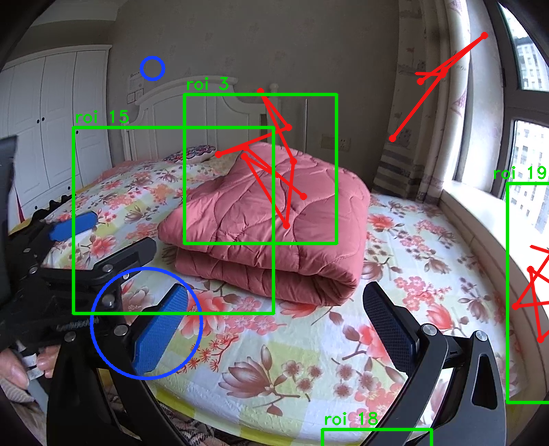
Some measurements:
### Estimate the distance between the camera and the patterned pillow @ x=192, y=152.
Estimated at 4.1ft.

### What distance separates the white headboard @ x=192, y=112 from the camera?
Around 4.6ft.

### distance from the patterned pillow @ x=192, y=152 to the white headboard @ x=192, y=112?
Just about 1.4ft.

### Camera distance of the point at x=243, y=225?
Close to 0.7ft.

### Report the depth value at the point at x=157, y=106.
4.6ft.

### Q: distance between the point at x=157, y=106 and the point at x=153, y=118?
Straight line: 0.4ft.

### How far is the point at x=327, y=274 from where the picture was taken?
0.7ft or so.

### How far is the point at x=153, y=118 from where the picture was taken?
About 4.8ft.

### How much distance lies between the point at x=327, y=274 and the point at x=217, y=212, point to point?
About 0.4ft, straight-line.

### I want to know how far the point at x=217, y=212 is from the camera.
0.7ft, roughly.

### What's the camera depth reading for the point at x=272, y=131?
About 4.4ft from the camera.

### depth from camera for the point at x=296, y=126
The point at x=296, y=126 sits about 4.3ft away.

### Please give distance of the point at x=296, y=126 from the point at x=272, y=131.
Straight line: 0.5ft.

